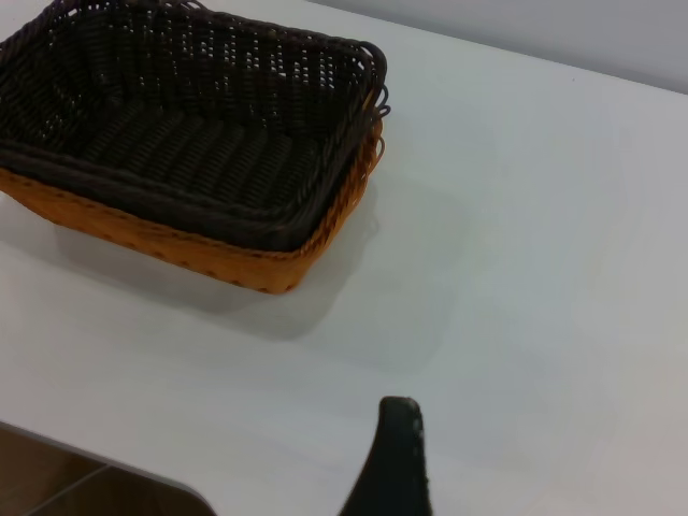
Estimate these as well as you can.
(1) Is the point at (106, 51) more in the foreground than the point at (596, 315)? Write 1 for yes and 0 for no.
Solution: 0
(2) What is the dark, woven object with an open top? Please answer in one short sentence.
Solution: It is a basket.
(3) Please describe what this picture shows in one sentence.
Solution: A dark woven basket rests inside an orange-brown woven basket on an otherwise bare white surface, with a dark object, likely part of the gripper, visible at the bottom edge.
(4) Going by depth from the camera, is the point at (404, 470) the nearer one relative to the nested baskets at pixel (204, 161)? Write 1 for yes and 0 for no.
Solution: 1
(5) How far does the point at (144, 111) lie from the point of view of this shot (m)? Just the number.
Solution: 0.651
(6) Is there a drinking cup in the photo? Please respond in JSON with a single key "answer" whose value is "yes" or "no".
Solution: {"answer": "no"}
